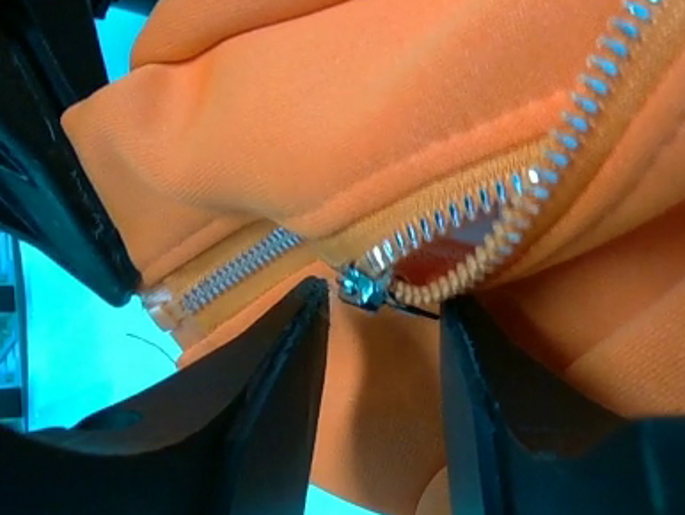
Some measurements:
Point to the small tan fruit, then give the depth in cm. No small tan fruit in view
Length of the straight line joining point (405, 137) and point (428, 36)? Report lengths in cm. Approx. 1.7 cm
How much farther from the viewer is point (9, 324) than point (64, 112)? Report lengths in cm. Approx. 57.3 cm
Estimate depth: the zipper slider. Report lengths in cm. Approx. 12.7 cm
